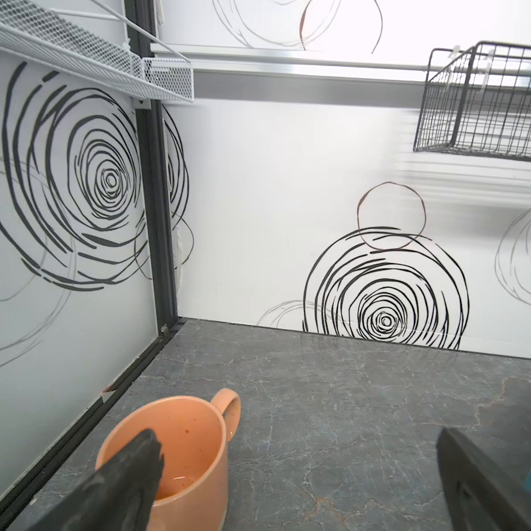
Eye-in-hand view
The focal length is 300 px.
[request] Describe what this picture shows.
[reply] A gripper's view of a grey, stone-patterned surface with an orange mug at the lower left, wire racks above, and white panels decorated with black concentric circles.
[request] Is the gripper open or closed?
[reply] The gripper is open, with its two fingers spread wide apart.
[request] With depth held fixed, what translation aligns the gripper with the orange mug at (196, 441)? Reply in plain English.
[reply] To point right at the orange mug at (196, 441), I need to shift 9.0 centimeters to the left and 16.1 centimeters down.
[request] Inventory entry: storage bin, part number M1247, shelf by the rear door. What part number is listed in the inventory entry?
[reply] The part number listed is M1247.
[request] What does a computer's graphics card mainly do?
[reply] It mainly processes and produces the images shown on the screen.
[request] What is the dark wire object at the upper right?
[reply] It is a wire basket mounted near the back wall.
